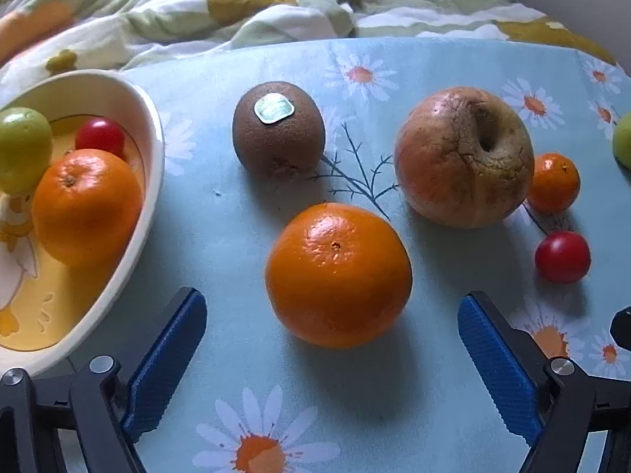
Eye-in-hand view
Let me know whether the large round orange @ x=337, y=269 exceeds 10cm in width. no
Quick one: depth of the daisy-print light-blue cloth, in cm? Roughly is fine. approx. 12cm
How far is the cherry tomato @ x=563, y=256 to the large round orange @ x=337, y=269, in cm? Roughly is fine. approx. 13cm
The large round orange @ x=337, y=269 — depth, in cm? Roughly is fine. approx. 12cm
